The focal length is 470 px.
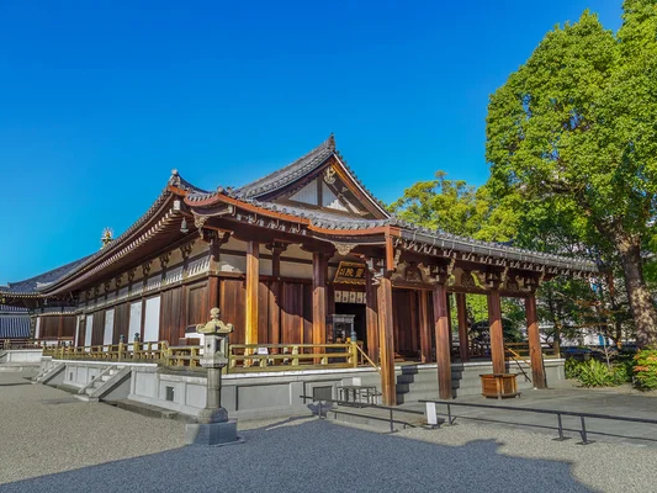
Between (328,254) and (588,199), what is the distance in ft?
35.2

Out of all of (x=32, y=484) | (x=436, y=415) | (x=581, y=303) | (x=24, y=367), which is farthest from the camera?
(x=24, y=367)

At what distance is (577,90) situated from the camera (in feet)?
60.4

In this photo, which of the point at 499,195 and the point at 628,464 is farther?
the point at 499,195

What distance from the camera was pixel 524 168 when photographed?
65.5 feet

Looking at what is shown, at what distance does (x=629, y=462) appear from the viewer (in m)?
6.98

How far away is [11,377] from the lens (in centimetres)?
3107

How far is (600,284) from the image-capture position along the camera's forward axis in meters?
23.8

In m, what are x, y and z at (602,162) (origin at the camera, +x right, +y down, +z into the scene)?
(9.37, -2.89, 16.19)

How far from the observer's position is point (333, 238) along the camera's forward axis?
13.3 meters

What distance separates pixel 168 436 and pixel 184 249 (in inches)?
329

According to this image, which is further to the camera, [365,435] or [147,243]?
[147,243]

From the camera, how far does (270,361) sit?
14.8 m

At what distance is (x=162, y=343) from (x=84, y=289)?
19.0 metres

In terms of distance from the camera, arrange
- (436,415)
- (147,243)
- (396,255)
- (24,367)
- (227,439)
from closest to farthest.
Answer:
(227,439) < (436,415) < (396,255) < (147,243) < (24,367)

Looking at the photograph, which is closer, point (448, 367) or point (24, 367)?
point (448, 367)

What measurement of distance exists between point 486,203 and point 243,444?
1010 inches

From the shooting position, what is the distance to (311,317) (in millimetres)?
16291

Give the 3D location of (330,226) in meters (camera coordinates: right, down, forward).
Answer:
(0.07, -0.57, 13.10)

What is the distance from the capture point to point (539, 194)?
21.0 meters

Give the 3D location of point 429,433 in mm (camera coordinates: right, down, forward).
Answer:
(2056, 3806, 9588)

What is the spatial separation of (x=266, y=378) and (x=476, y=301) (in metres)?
18.1

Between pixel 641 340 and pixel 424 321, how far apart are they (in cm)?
834
